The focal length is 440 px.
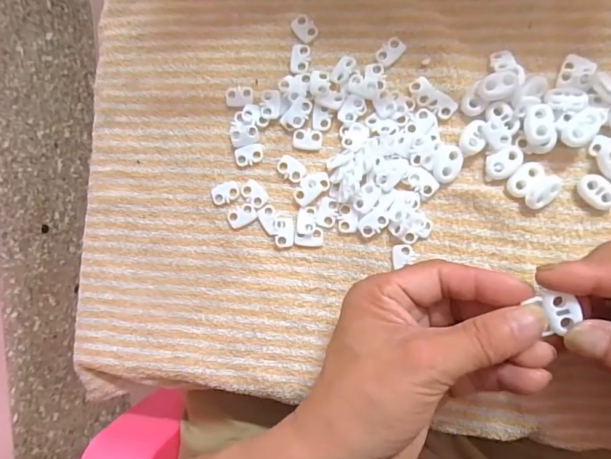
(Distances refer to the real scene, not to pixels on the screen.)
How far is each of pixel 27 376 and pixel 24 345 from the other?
62 mm

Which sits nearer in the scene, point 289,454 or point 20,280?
point 289,454

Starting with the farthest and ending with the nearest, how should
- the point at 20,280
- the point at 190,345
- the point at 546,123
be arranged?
the point at 20,280
the point at 190,345
the point at 546,123

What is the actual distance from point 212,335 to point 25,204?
771mm

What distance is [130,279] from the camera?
29.5 centimetres

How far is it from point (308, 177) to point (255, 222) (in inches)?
1.76

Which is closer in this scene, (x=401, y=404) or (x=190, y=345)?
(x=401, y=404)

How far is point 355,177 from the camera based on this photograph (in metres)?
0.270

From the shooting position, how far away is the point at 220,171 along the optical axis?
0.962ft

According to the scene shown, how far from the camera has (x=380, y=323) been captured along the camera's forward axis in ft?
0.713

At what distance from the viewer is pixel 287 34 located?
29.4 centimetres

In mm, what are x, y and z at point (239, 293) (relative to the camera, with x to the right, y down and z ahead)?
(-43, 42, 287)

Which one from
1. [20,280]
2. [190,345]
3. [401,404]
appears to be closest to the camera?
[401,404]

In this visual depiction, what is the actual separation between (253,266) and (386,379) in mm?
122

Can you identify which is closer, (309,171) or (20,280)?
(309,171)

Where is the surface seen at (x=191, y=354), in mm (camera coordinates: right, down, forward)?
(-75, 82, 286)

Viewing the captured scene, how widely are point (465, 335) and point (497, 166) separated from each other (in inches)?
4.42

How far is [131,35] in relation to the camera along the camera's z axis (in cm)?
30.8

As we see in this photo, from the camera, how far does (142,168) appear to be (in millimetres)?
301

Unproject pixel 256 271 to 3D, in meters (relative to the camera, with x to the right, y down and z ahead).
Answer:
(-0.032, 0.027, 0.286)

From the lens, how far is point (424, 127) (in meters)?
0.275

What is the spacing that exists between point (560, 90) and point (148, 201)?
0.264 meters

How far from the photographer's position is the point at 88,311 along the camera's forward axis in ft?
0.975
